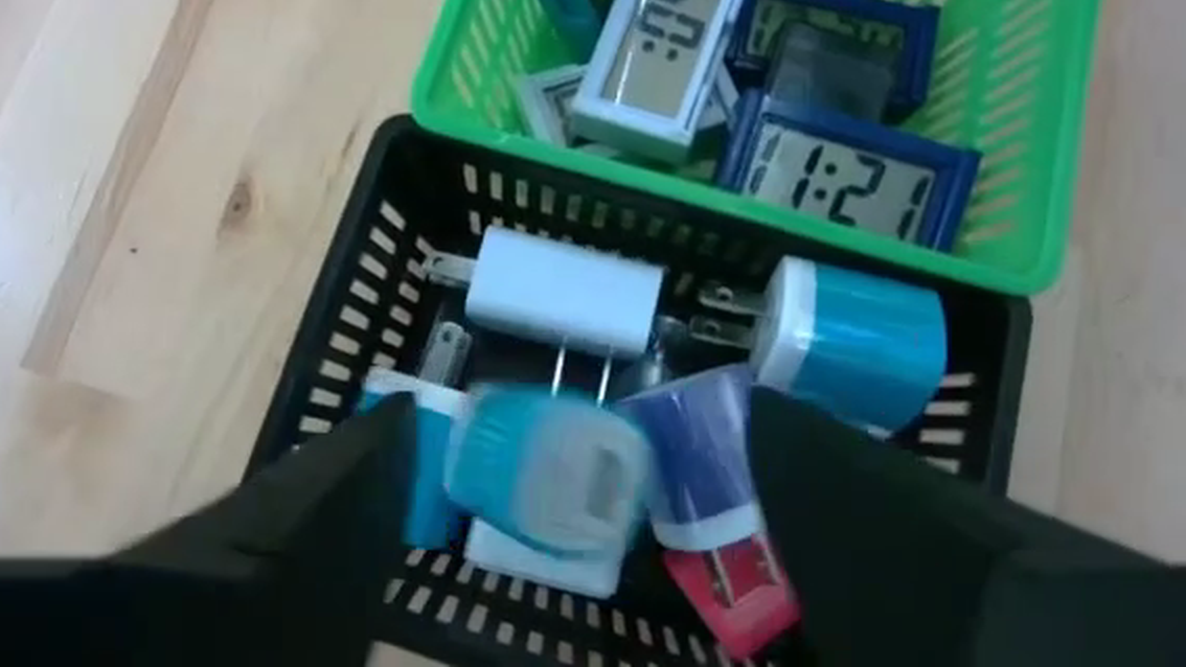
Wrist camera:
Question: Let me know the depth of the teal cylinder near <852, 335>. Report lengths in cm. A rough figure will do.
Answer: 14 cm

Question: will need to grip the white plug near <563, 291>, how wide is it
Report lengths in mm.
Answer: 26 mm

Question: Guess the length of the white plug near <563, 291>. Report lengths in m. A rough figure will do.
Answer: 0.05 m

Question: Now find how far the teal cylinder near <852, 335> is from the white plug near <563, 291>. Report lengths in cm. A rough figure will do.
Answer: 7 cm

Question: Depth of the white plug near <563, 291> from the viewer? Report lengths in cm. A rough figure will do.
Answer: 17 cm

